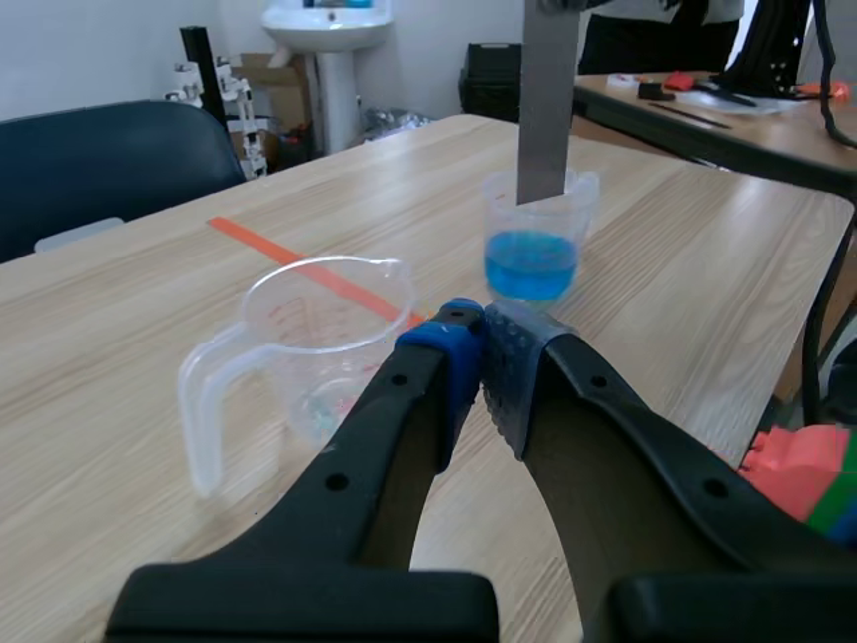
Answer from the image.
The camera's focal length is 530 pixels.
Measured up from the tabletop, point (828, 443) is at 5 cm.
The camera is 24 cm above the tabletop.
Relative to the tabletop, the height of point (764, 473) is 3 cm.
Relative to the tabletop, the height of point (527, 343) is 19 cm.
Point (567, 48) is 19 cm above the tabletop.
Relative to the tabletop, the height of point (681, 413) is 0 cm.
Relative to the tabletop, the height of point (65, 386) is 0 cm.
